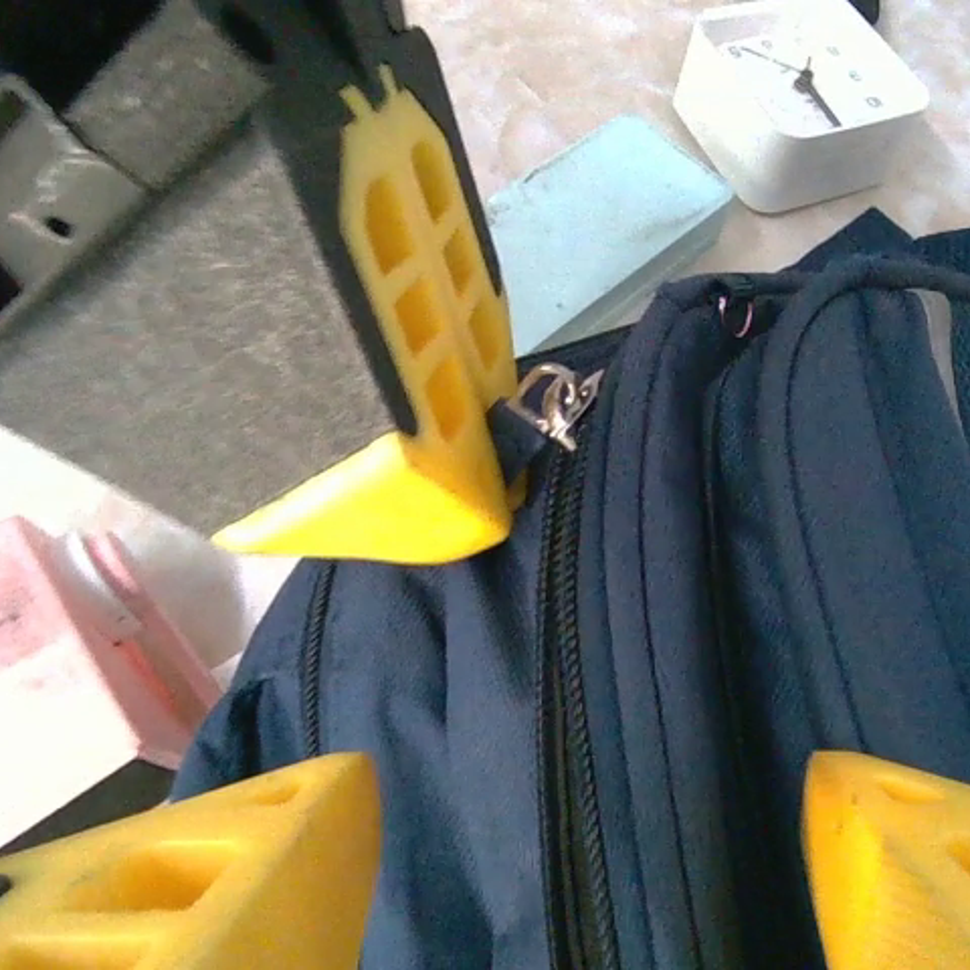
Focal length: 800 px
**Need to align with the bag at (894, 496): what's my horizontal and vertical correction?
[A] 5 cm right, 2 cm up
[B] 5 cm left, 2 cm up**
[A] 5 cm right, 2 cm up

**how far sideways is the pink box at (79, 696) from the tool tip
[A] 12 cm right
[B] 12 cm left**
[B] 12 cm left

**How far ahead of your fingertips is the pink box, counting only the way the gripper faces?
[A] 12 cm
[B] 8 cm**
[B] 8 cm

**Looking down the gripper's axis, how far ahead of the tips is the bag?
[A] 4 cm
[B] 9 cm**
[A] 4 cm

